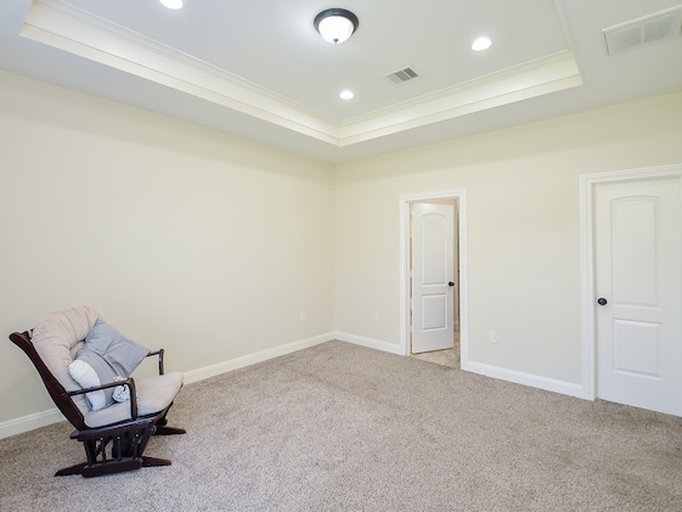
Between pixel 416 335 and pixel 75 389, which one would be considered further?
pixel 416 335

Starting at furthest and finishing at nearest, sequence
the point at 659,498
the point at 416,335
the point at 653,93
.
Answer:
the point at 416,335 → the point at 653,93 → the point at 659,498

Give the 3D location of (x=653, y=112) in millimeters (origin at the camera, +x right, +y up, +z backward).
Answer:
(2711, 1245, -3052)

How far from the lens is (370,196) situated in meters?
5.07

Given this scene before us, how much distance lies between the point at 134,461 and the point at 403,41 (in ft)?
11.5

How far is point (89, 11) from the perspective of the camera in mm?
2338

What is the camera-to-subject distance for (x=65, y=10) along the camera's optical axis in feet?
7.58

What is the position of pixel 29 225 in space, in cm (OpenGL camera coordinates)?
(-247, 24, -273)

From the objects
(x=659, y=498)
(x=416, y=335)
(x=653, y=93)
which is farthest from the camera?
(x=416, y=335)

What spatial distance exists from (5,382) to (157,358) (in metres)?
1.11

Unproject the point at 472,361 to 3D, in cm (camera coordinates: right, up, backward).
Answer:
(154, -124, -409)

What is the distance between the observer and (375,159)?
5.01 metres

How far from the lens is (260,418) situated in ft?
9.60

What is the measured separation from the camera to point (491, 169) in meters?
3.95

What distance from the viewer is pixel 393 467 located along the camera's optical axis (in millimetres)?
2280

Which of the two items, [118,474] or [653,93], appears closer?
[118,474]

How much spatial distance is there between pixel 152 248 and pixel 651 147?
4666 mm

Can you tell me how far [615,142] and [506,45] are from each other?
143 centimetres

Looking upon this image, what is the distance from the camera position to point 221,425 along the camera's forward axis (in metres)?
2.82

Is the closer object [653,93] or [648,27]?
[648,27]

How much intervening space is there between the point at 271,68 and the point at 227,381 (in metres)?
3.15

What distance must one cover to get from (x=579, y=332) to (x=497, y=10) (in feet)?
9.49

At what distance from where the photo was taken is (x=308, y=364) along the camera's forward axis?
4300 mm
